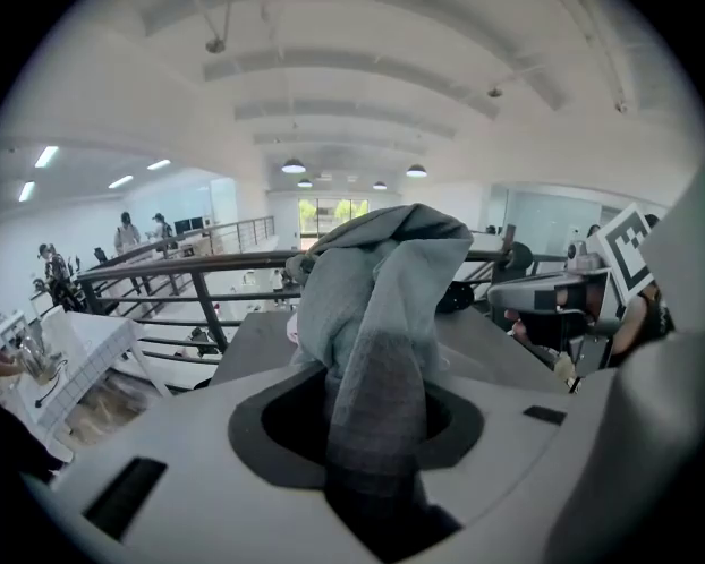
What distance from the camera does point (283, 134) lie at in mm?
3766

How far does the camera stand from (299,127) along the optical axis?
3565 millimetres

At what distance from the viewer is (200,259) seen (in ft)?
2.302

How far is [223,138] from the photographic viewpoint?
243.6cm

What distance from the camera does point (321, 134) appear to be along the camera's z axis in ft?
13.257

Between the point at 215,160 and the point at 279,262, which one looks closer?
the point at 279,262

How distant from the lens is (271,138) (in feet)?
12.766

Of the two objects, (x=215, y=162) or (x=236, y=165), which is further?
(x=236, y=165)

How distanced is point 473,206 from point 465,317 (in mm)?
4681

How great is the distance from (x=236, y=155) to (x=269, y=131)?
1.257 m

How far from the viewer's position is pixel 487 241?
2.830 meters

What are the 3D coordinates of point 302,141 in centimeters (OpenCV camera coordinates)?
(-149.4, -417.0, 408.0)

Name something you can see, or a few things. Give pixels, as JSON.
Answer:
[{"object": "grey garment", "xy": [379, 285]}]

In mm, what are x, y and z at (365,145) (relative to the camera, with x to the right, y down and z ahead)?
(416, -4365, 4581)

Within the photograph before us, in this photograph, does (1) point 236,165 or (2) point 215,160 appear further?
(1) point 236,165

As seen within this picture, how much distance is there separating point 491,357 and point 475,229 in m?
4.719

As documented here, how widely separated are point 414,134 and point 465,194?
2264 millimetres

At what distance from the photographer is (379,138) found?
14.060 ft
